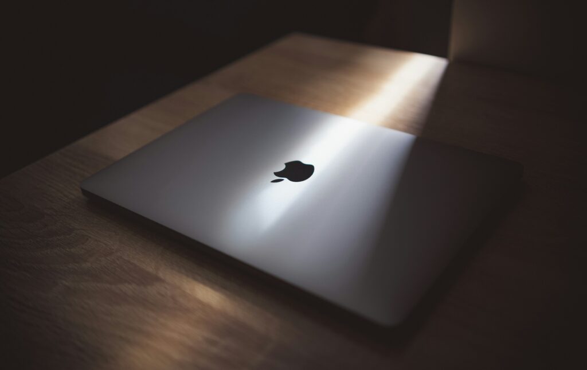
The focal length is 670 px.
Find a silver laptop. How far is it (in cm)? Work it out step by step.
Location: (313, 200)
Opposite edges: (88, 179), (475, 225)
Size in pixels = √((475 - 88)² + (225 - 179)²) = 390 px
Real size ≈ 31.0 cm
Depth = focal length × real size / size in pixels = 670 × 31.0 / 390 = 53.3 cm
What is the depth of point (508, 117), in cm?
66.6
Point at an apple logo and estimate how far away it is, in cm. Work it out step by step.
Location: (294, 172)
Opposite edges: (271, 181), (313, 168)
Size in pixels = √((313 - 271)² + (181 - 168)²) = 44 px
Real size ≈ 3.7 cm
Depth = focal length × real size / size in pixels = 670 × 3.7 / 44 = 56.3 cm
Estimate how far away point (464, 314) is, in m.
0.466
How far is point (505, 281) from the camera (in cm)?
48.5
